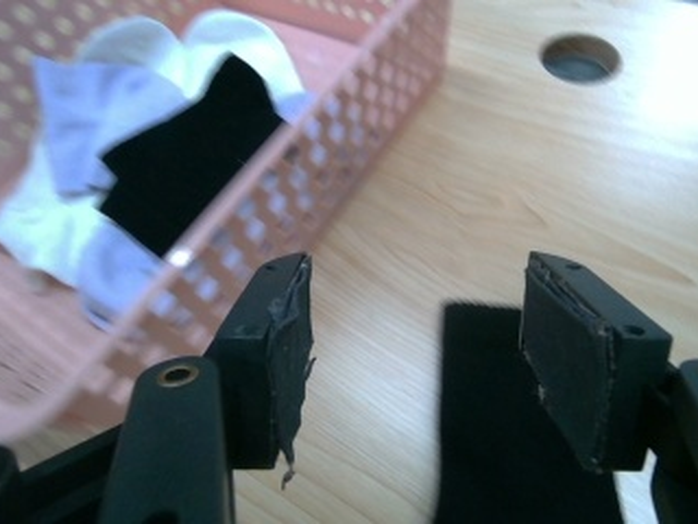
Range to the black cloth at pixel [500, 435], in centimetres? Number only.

19.4

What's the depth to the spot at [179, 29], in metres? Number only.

0.350

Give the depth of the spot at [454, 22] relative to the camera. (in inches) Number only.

12.9

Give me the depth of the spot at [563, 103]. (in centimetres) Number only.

27.9

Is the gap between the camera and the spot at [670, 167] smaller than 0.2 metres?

No.

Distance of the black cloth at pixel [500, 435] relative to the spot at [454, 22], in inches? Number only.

10.9

